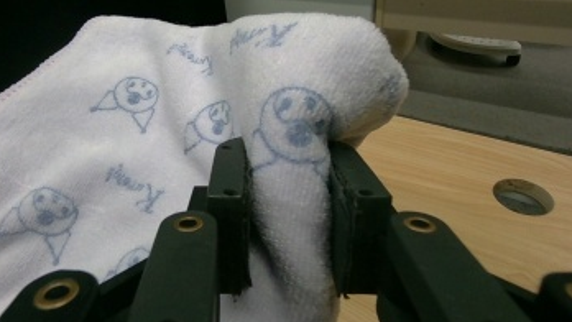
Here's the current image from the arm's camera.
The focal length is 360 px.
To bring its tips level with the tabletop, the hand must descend 21.3 cm.
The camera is 28.5 cm above the tabletop.
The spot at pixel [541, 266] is 0.0 cm above the tabletop.
